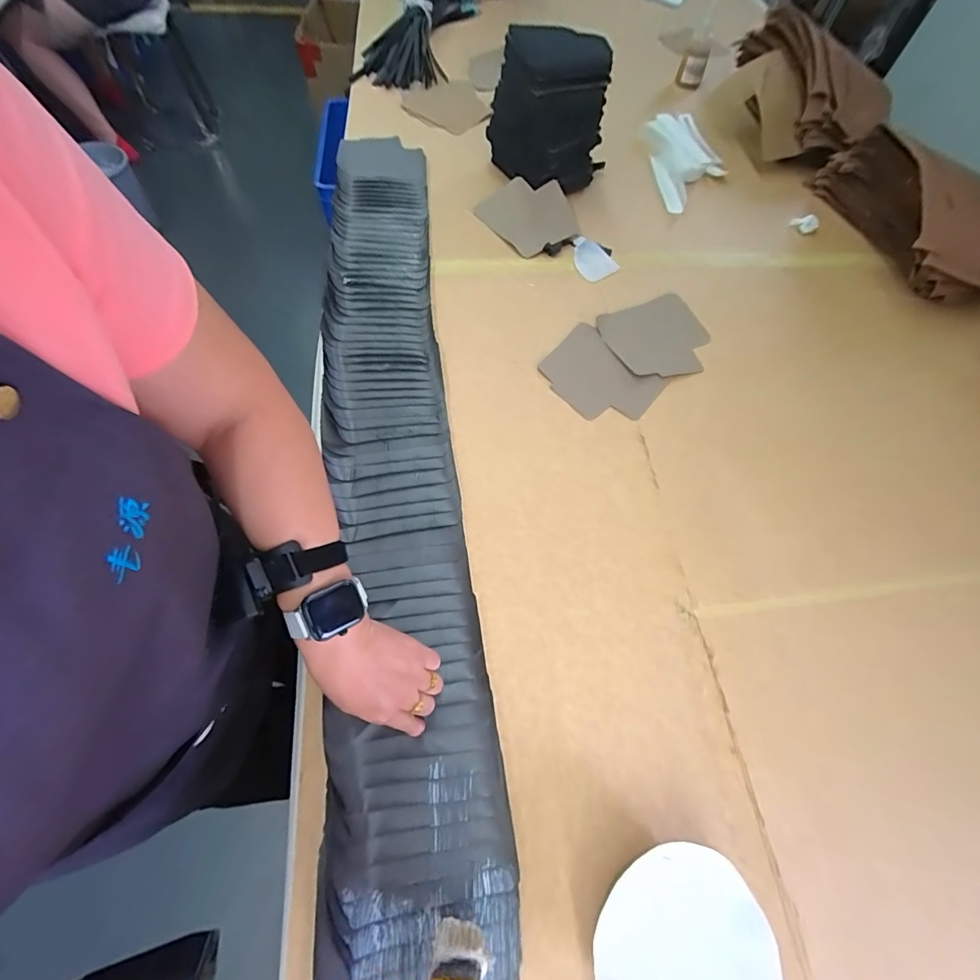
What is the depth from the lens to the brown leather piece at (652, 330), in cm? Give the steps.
Opposite edges: (599, 334), (708, 334)
True size parallel to the image plane ≈ 17.6 cm
Apparent size = 708 - 599 = 109 px
Focal length ≈ 430 px
Distance from the camera = focal length * true size / apparent size = 430 * 17.6 / 109 = 69.4 cm
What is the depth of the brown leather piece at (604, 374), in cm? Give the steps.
Opposite edges: (555, 347), (644, 412)
True size parallel to the image plane ≈ 17.0 cm
Apparent size = sqrt((644 - 555)^2 + (412 - 347)^2) = 110 px
Distance from the camera = focal length * true size / apparent size = 430 * 17.0 / 110 = 66.5 cm
